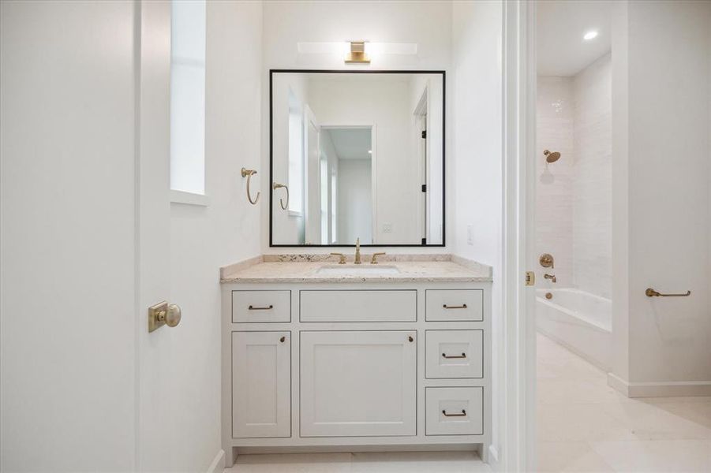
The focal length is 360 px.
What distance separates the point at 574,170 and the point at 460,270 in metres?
2.70

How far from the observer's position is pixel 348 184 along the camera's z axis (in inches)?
92.0

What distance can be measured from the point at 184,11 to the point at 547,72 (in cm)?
361

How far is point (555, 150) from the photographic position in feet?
12.5

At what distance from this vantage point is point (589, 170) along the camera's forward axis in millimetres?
3566

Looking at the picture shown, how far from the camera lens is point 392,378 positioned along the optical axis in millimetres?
1676

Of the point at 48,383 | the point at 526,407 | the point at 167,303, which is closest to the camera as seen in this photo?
the point at 48,383

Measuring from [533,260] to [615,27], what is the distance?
1.98 metres

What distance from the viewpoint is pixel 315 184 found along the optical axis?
92.6 inches

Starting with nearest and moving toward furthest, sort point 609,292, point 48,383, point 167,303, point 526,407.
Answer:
point 48,383 → point 167,303 → point 526,407 → point 609,292

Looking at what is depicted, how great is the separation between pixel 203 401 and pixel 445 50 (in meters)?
2.38

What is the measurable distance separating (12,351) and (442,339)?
1.51m

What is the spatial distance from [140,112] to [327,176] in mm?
1743

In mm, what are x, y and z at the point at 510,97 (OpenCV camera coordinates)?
(624, -562, 1456)

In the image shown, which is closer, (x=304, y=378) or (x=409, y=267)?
(x=304, y=378)

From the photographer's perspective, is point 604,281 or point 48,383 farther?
point 604,281

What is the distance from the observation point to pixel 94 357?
0.55 m

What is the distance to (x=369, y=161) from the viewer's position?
92.4 inches

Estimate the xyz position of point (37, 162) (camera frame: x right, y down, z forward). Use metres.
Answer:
(-0.42, -0.10, 0.48)

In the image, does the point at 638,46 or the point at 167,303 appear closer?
the point at 167,303

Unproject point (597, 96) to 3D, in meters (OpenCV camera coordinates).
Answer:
(2.30, -1.33, 3.43)

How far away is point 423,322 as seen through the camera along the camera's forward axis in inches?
66.0

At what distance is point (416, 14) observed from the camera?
91.4 inches
